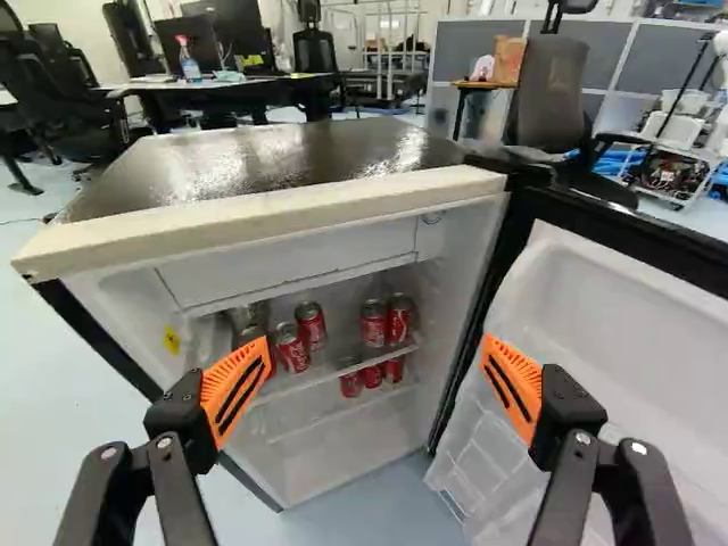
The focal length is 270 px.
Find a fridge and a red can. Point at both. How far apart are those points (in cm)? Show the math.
Fridge: pixel (610, 292), depth ~ 25.9 cm
Red can: pixel (289, 344), depth ~ 49.5 cm
Gap in the image plane ~ 39.6 cm
Depth gap = 49.5 - 25.9 = 23.6 cm
Straight-line distance = sqrt(gap in the image plane**2 + depth gap**2) = sqrt(39.6**2 + 23.6**2) = 46.1 cm
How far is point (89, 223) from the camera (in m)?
0.212
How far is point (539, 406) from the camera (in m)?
0.118
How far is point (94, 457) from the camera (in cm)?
9.5
